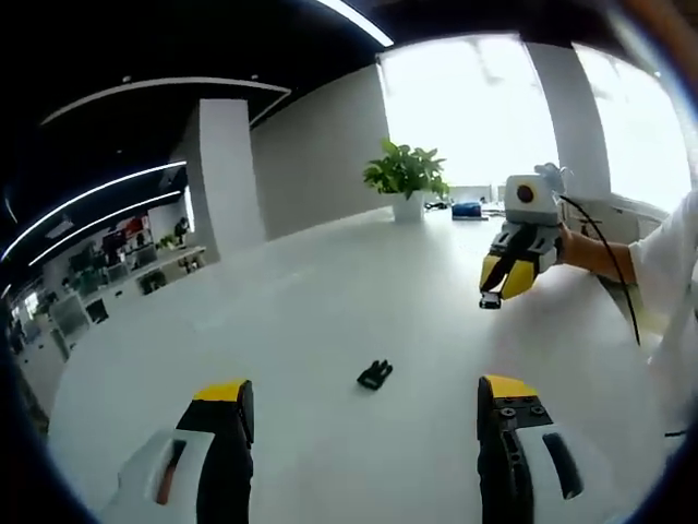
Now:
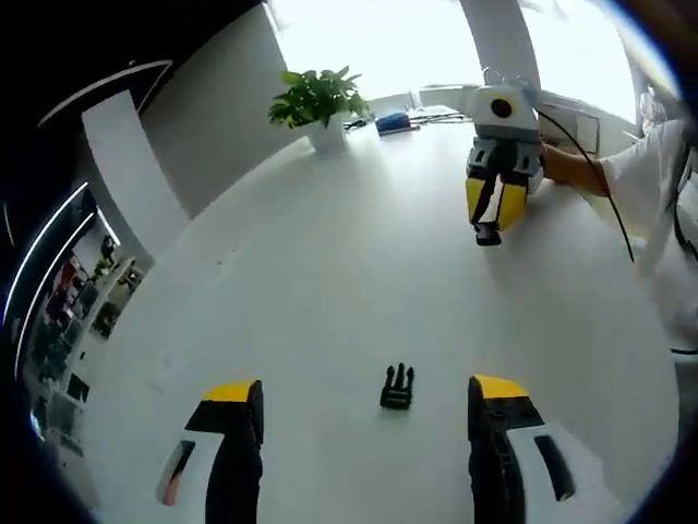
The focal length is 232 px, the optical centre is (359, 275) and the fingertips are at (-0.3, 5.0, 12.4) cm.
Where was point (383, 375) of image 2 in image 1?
[368, 365]
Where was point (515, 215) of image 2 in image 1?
[521, 288]
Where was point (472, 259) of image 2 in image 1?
[481, 319]
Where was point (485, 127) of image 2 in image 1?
[512, 212]
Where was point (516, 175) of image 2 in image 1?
[528, 253]
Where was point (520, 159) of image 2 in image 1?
[537, 241]
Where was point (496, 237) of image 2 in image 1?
[499, 303]
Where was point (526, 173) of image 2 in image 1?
[538, 251]
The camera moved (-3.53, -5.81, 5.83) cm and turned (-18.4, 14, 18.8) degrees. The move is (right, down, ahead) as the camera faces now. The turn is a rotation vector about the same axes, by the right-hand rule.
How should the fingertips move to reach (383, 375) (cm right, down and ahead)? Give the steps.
Match in image 1: (368, 365)
Lens distortion: small
Without the rotation = (368, 365) rotated by (18.4, -14, -18.8) degrees = (328, 290)
Shift in y = 290 - 375 = -85 px
Pixels from centre = 290 - 275 = 15 px
Depth = (focal length * move down - pixels from centre * move ahead) / shift = (232 * (-5.81) - 15 * 5.83) / (-85) = (-1347.92 - 87.45) / (-85) = -1435.37 / (-85) = 16.9 cm
Right of the camera: about 1.9 cm
Down from the camera: about 7.8 cm
Offset = (right, down, depth) - fingertips = (1.9, 7.8, 16.9) - (-0.3, 5.0, 12.4) = (2.2, 2.8, 4.5) cm
Would closing now pinch that exact spot? no
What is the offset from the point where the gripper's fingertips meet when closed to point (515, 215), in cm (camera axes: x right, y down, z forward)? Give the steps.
Match in image 1: (521, 288)
Lens distortion: large, but it mostly cancels out here
Without the rotation = (521, 288) rotated by (18.4, -14, -18.8) degrees = (440, 174)
Shift in x = 440 - 515 = -75 px
Pixels from centre = 440 - 359 = 81 px
Depth = (focal length * move right - pixels from centre * move ahead) / shift = (232 * (-3.53) - 81 * 5.83) / (-75) = (-818.96 - 472.23) / (-75) = -1291.19 / (-75) = 17.2 cm
Right of the camera: about 14.2 cm
Down from the camera: about -5.4 cm
Offset = (right, down, depth) - fingertips = (14.2, -5.4, 17.2) - (-0.3, 5.0, 12.4) = (14.5, -10.4, 4.8) cm
Would closing now pinch that exact spot? no
